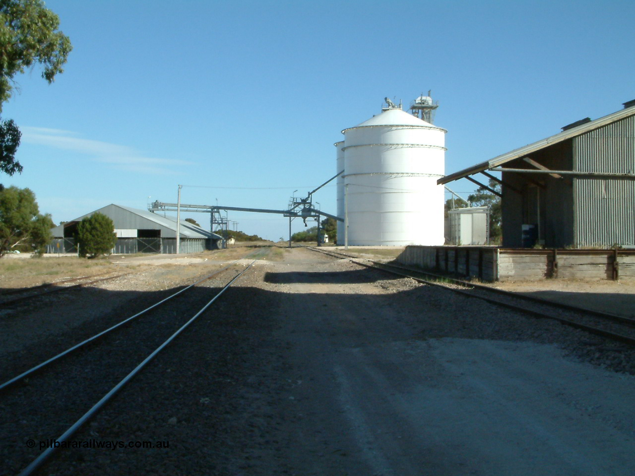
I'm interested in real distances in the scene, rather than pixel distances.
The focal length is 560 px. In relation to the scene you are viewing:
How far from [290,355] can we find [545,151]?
1732cm

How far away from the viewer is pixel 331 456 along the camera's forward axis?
193 inches

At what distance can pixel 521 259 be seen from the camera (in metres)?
18.0

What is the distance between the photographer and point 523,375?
23.8 feet

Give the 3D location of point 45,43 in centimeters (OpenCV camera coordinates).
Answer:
(-883, -632, 1822)

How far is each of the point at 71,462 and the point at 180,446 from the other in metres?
0.90

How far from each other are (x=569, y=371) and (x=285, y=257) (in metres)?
40.3

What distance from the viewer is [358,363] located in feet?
27.1

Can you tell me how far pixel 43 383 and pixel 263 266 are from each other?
26.2 meters

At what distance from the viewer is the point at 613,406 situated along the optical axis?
229 inches

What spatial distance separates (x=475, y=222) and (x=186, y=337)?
146 ft

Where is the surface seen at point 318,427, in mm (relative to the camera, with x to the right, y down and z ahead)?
(13, 1917, 5676)

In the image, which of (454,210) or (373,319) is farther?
(454,210)

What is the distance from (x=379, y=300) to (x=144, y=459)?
11666 mm

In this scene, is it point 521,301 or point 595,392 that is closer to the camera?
point 595,392

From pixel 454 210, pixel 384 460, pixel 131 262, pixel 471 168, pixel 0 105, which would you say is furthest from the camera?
pixel 454 210

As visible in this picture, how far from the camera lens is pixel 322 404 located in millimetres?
6387

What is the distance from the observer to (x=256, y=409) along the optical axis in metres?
6.17

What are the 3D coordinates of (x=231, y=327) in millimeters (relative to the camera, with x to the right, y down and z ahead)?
(-1727, 1807, 11305)

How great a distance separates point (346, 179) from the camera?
62.8 meters

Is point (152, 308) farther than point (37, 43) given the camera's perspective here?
No

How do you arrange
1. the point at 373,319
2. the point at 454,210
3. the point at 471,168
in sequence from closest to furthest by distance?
the point at 373,319 < the point at 471,168 < the point at 454,210

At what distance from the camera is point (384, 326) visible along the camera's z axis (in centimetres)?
1145
